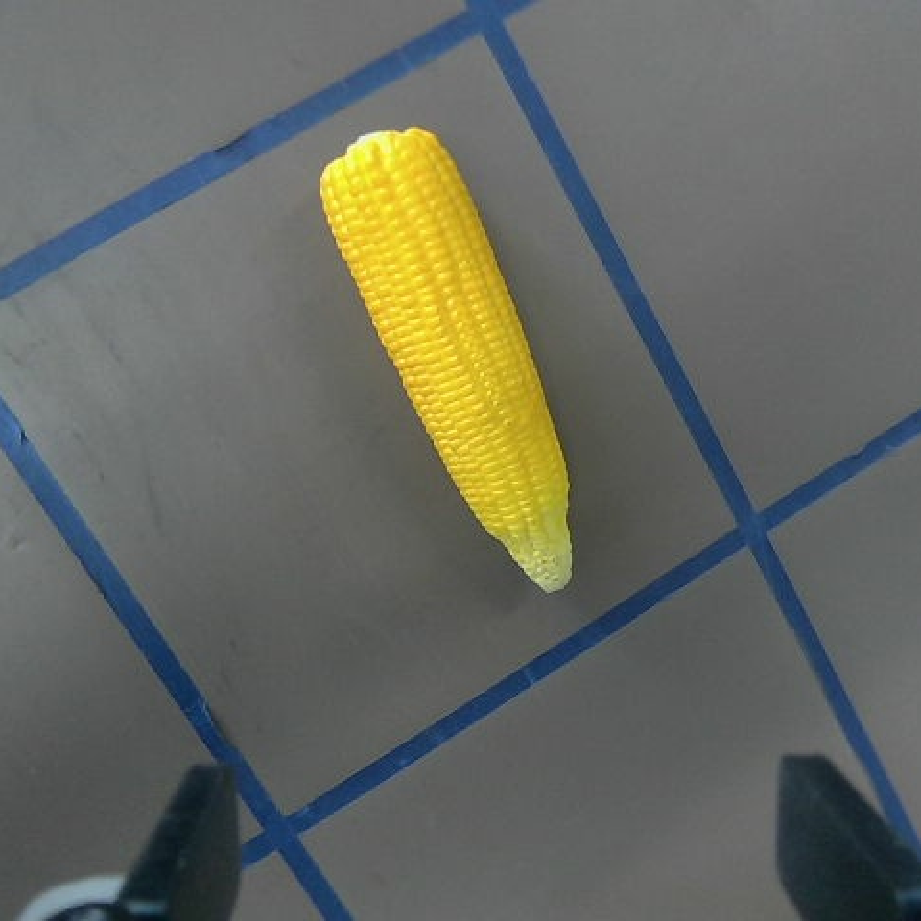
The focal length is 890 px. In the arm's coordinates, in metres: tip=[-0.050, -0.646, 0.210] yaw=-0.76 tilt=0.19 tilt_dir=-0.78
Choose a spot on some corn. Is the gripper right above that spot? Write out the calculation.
Corn: pixel (398, 206)
Going straight down, the gripper lands at: (368, 551)
Gap right in the picture: about 0.008 m
Gap up in the picture: about 0.129 m
Picture right, in the arm's axes = (cos(yaw), sin(yaw)) = (cos(-0.76), sin(-0.76)) = (0.725, -0.689)
Picture up, in the arm's axes = (-sin(yaw), cos(yaw)) = (0.689, 0.725)
Move = gap right * picture right + gap up * picture up = 0.008 * (0.725, -0.689) + 0.129 * (0.689, 0.725) = (0.095, 0.088) m
Target = tip + move = (-0.050, -0.646) + (0.095, 0.088) = (0.045, -0.558) m
Length of the move = sqrt(0.095^2 + 0.088^2) = 0.129 m
Lined up (within 0.02 m)? 0.129 >= 0.02, so no
